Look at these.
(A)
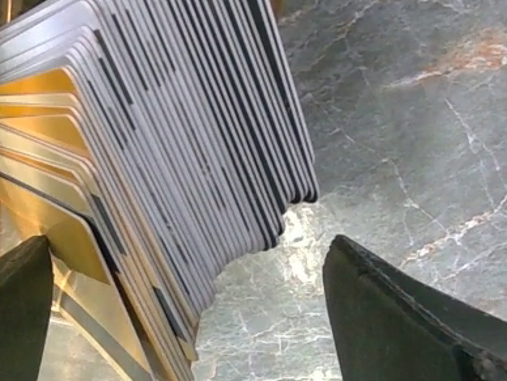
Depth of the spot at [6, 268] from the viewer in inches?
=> 4.4 inches.
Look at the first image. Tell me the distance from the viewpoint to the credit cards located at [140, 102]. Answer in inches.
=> 4.2 inches.
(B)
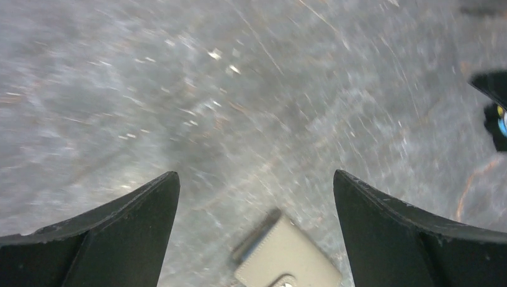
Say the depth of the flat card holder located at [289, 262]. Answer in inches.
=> 11.7 inches.
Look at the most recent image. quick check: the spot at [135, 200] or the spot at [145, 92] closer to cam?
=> The spot at [135, 200].
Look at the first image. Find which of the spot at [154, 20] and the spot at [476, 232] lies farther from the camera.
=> The spot at [476, 232].
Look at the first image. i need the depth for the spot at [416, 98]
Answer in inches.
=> 6.3 inches.
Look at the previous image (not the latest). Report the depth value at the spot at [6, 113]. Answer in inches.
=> 4.9 inches.
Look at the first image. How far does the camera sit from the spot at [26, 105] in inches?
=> 4.5 inches.
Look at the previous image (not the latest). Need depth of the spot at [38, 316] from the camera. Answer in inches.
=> 5.0 inches.
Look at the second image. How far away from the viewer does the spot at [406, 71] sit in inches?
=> 13.6 inches.
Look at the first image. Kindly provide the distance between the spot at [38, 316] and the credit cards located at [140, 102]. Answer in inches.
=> 2.3 inches.
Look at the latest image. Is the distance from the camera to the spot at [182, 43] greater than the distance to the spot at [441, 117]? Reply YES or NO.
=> NO.
